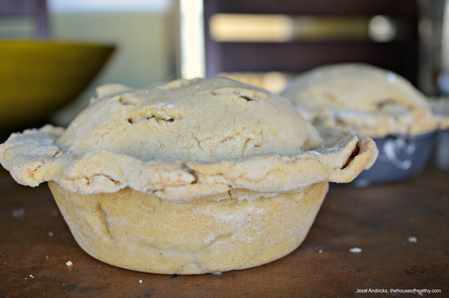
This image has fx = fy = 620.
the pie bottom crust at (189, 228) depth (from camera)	287 millimetres
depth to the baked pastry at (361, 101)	426 millimetres
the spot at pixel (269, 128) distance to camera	308 millimetres
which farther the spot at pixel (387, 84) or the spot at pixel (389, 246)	the spot at pixel (387, 84)
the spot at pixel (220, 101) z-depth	311 millimetres
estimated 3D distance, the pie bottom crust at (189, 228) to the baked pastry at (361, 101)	191 millimetres
